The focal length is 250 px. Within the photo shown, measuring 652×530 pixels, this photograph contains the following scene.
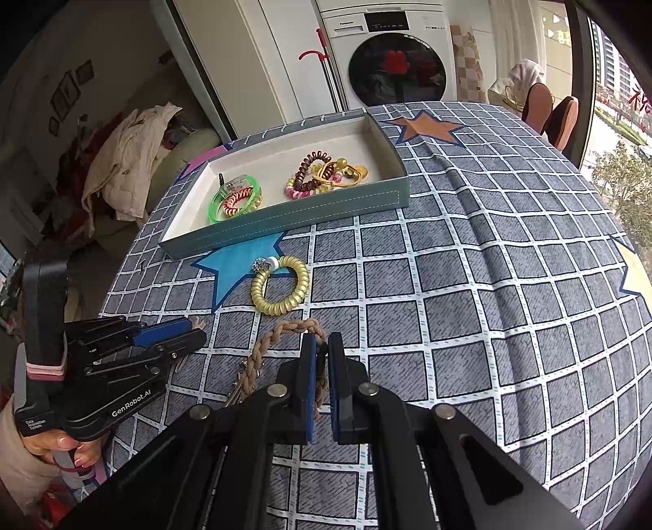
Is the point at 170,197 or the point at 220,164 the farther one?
the point at 170,197

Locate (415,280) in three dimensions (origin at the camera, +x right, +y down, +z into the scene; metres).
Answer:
(0.074, 0.001, 0.184)

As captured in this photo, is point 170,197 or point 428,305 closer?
point 428,305

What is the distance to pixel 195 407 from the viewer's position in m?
0.065

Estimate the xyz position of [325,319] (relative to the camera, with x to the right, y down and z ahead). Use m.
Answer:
(0.005, 0.031, 0.187)

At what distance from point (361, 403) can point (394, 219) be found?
0.188m

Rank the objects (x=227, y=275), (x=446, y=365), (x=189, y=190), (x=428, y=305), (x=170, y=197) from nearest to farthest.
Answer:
(x=446, y=365), (x=428, y=305), (x=227, y=275), (x=189, y=190), (x=170, y=197)

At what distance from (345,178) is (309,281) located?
14.2cm

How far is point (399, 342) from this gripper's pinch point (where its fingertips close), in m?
0.062

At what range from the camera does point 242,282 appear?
0.230m

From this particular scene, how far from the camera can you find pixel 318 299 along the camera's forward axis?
198 mm

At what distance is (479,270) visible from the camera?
17.1 cm

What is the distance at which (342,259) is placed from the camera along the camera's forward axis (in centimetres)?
21.4

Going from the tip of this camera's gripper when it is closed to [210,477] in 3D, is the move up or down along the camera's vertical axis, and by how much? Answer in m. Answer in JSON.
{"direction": "down", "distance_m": 0.018}

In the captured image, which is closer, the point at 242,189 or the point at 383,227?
the point at 383,227

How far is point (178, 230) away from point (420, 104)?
19.47 inches

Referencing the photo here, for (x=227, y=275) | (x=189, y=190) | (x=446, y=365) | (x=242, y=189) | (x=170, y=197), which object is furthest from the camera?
(x=170, y=197)

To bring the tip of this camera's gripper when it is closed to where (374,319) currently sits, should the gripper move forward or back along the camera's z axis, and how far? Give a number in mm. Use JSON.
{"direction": "forward", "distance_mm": 46}

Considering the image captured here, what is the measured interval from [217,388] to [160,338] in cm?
6.9

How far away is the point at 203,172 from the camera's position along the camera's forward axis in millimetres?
372

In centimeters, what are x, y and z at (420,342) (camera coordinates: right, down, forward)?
(6.9, 4.3, 15.6)

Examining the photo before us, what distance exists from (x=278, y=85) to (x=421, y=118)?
0.929m

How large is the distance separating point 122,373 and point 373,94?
139.4 cm

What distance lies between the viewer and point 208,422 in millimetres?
61

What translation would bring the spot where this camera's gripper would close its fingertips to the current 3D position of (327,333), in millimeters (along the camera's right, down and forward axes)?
(5, 3, 50)

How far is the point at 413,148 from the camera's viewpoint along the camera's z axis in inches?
11.60

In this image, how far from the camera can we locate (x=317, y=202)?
225 mm
